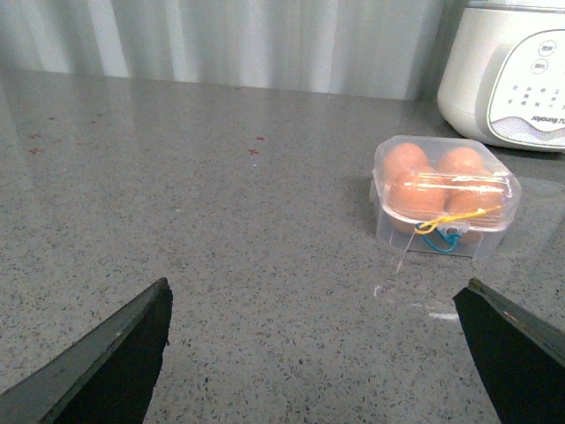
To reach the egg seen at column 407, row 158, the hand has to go right.
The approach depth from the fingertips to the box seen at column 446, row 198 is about 15.3 centimetres.
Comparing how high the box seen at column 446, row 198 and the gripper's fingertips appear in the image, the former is higher.
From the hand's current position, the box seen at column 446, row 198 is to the right.
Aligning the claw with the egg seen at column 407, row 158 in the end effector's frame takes 9.6 centimetres right and 3.5 centimetres down.
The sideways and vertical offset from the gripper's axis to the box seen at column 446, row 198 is 11.2 centimetres right and 4.8 centimetres down.
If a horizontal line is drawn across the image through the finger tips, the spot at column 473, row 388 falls below it.
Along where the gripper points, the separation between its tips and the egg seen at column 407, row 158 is 20.0 centimetres.
